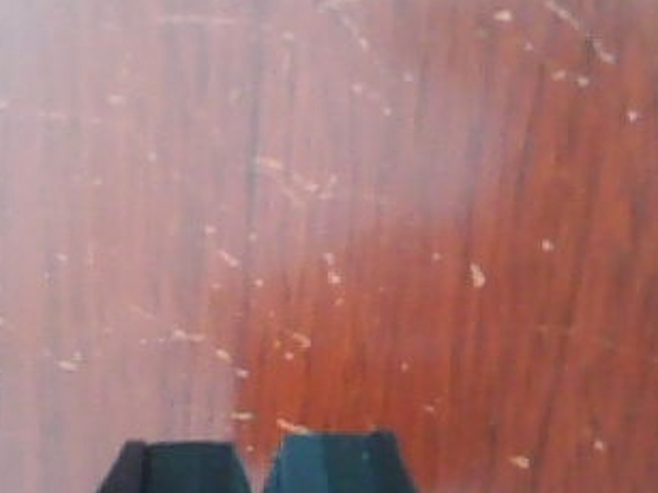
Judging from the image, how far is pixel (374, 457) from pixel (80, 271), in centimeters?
~8.3 centimeters.
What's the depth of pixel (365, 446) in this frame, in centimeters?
~10.1 centimeters.
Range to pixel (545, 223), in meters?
~0.153 meters.
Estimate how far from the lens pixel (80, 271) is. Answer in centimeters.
~16.8 centimeters.
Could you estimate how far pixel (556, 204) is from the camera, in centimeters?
~15.2 centimeters.
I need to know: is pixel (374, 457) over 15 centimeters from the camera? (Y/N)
N.
